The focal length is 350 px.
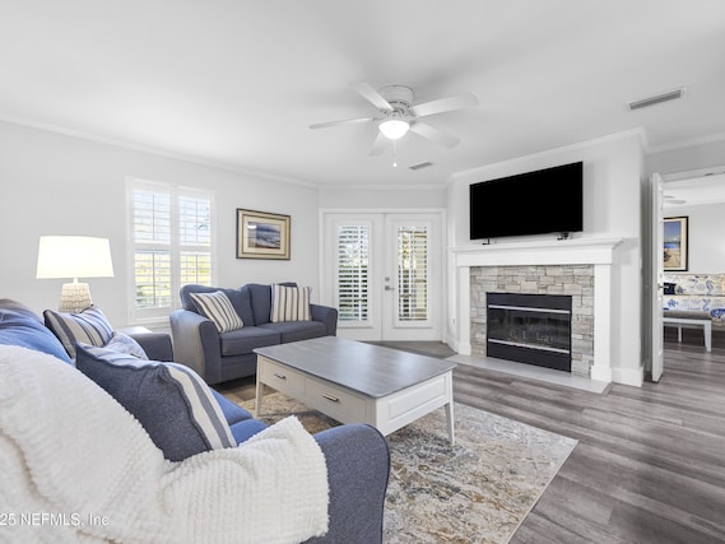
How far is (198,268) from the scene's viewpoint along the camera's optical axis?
4.14 meters

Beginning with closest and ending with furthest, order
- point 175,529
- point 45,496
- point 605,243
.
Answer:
point 45,496 → point 175,529 → point 605,243

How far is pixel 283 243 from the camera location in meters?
4.87

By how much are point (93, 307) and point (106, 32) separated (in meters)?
1.67

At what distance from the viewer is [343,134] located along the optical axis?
10.7ft

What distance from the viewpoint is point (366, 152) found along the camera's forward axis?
12.4 ft

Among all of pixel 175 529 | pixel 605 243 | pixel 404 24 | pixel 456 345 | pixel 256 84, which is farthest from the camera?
pixel 456 345

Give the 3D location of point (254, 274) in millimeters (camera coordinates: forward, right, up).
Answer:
(4607, -1405, -32)

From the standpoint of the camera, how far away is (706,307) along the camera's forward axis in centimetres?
481

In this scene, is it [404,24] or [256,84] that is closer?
[404,24]

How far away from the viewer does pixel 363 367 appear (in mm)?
2111

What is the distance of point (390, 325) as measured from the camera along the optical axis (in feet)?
17.3

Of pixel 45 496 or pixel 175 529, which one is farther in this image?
pixel 175 529

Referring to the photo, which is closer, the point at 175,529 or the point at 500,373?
the point at 175,529

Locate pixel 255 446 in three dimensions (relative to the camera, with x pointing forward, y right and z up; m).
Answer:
(0.90, -0.27, -0.45)

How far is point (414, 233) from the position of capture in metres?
5.21

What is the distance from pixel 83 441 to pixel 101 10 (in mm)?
2115

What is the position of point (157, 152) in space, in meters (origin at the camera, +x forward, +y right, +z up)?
(3.77, -2.16, 1.27)

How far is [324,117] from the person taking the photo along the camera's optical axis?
9.62ft

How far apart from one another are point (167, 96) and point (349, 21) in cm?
159

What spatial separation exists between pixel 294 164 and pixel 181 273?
5.95ft

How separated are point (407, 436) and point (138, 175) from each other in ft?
11.9

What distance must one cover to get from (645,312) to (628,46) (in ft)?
9.07
